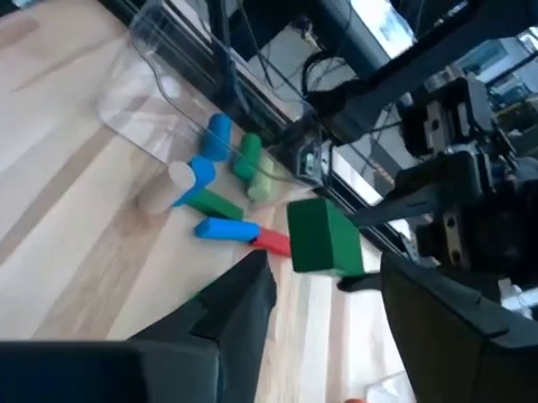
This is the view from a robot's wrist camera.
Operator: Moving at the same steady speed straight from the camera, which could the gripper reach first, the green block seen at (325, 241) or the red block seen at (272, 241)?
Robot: the green block
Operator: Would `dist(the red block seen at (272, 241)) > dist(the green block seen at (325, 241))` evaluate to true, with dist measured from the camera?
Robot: yes
